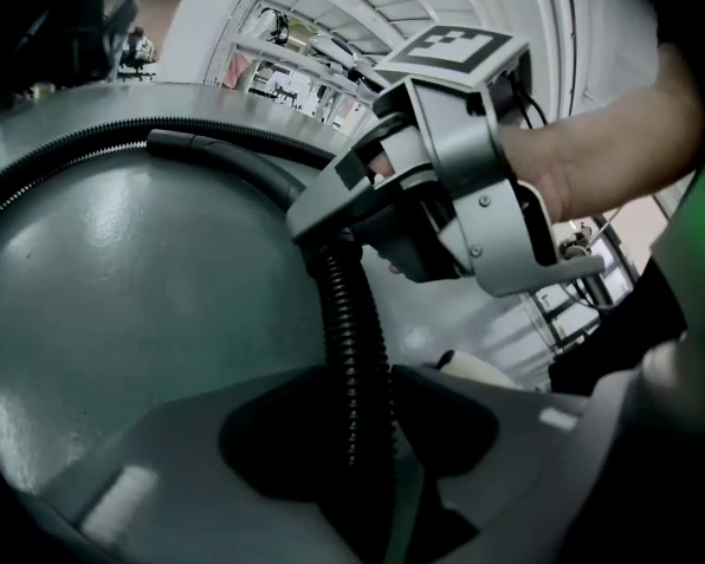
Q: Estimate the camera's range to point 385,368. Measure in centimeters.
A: Approximately 8.6 cm.
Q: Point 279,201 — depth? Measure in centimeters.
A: 16.8 cm, roughly.
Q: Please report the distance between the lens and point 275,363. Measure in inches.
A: Somewhere near 4.5 in.
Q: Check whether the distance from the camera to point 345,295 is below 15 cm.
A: yep
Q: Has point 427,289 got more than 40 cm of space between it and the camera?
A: nope
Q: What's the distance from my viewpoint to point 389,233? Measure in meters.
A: Depth: 0.138 m.
